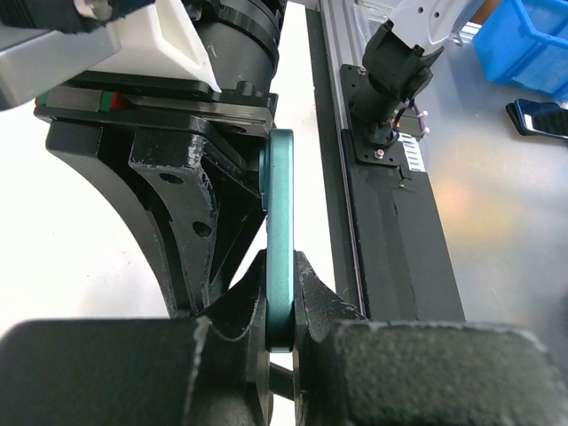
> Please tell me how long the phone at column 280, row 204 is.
roughly 2.7 inches
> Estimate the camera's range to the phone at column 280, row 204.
roughly 4.2 inches
